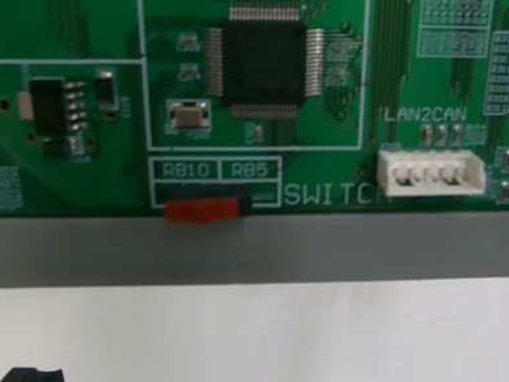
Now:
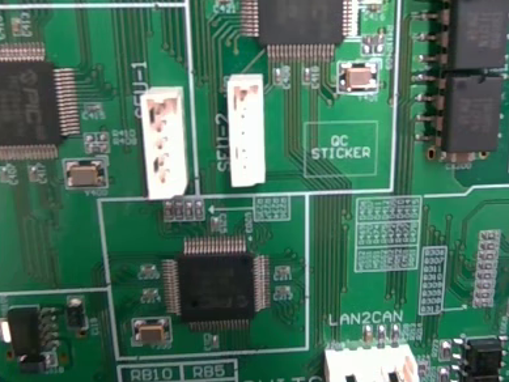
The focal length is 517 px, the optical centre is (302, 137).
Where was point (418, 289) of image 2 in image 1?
[484, 83]
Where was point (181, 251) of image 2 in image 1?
[226, 18]
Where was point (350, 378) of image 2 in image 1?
[406, 183]
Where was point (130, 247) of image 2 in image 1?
[169, 10]
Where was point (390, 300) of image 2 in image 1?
[454, 94]
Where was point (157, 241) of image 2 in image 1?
[200, 4]
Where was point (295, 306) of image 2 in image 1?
[348, 95]
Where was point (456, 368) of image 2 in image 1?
out of view
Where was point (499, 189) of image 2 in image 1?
out of view
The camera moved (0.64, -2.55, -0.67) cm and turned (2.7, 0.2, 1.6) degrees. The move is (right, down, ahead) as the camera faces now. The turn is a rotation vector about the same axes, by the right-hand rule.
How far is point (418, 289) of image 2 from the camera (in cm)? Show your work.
Match in image 1: (484, 83)
Lens distortion: small
Corrected for the turn = (484, 83) rotated by (-2.7, -0.2, -1.6) degrees = (480, 103)
Disparity in y = 103 - 289 = -186 px
Pixels from centre = 103 - 137 = -34 px
Depth = (focal length * move down - pixels from centre * move ahead) / disparity = (517 * (-2.55) - (-34) * (-0.67)) / (-186) = (-1318.35 - 22.78) / (-186) = -1341.13 / (-186) = 7.2 cm
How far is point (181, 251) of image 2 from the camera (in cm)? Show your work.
Match in image 1: (226, 18)
Lens distortion: small
Corrected for the turn = (226, 18) rotated by (-2.7, -0.2, -1.6) degrees = (222, 46)
Disparity in y = 46 - 251 = -205 px
Pixels from centre = 46 - 137 = -91 px
Depth = (focal length * move down - pixels from centre * move ahead) / disparity = (517 * (-2.55) - (-91) * (-0.67)) / (-205) = (-1318.35 - 60.97) / (-205) = -1379.32 / (-205) = 6.7 cm
